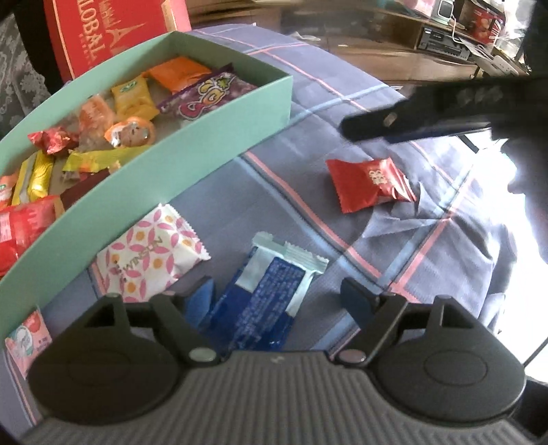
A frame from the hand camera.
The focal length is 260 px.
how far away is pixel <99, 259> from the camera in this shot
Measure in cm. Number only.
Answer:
16.1
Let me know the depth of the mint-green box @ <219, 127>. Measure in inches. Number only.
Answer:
7.1
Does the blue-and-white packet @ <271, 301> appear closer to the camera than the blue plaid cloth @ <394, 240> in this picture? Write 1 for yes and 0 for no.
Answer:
1
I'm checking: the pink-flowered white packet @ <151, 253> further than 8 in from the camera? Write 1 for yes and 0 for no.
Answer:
0
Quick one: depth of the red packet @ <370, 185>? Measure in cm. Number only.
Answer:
18.8
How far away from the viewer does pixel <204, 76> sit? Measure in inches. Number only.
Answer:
10.0
